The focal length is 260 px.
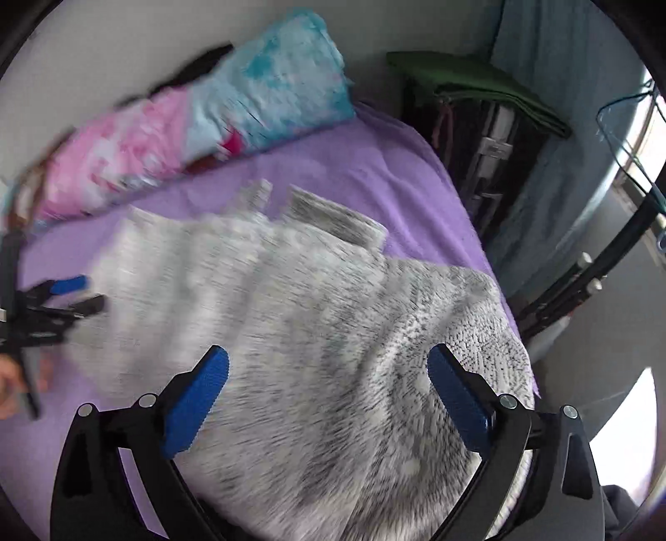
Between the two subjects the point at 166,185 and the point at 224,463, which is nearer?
the point at 224,463

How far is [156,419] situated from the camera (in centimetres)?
6.0

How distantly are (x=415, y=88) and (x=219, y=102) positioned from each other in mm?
393

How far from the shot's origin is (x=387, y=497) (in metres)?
0.113

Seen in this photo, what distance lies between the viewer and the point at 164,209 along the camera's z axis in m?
0.408

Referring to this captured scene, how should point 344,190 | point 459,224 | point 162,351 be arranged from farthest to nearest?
point 344,190 → point 459,224 → point 162,351

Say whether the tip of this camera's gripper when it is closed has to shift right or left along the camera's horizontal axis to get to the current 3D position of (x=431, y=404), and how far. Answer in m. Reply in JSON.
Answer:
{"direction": "right", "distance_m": 0.067}

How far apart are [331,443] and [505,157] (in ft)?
2.209

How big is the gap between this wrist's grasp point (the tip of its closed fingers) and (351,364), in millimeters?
59

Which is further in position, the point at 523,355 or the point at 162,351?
the point at 162,351

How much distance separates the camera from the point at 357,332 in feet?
0.642

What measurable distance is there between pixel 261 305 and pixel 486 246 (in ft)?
2.370

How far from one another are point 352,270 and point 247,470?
0.185 metres

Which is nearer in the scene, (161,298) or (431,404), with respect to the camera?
(431,404)

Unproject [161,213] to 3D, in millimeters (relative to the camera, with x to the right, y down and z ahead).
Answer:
(-316, -126, 404)

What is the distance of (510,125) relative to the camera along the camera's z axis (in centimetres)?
38.2

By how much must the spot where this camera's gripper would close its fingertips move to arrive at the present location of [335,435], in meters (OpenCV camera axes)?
(0.004, 0.066, 0.017)

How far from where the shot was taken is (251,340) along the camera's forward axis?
0.667ft

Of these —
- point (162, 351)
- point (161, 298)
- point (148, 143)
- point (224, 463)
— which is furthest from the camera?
point (148, 143)

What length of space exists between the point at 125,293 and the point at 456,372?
34.9cm

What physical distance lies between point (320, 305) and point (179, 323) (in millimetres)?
137

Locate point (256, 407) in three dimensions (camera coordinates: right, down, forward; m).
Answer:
(-0.052, 0.093, 0.165)

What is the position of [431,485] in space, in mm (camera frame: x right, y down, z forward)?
(63, 125, 109)

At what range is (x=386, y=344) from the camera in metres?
0.184

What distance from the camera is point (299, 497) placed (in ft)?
0.401

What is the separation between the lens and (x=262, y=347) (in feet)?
0.654

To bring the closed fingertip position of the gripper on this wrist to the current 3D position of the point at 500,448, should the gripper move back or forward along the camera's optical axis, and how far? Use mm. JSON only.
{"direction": "back", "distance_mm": 81}
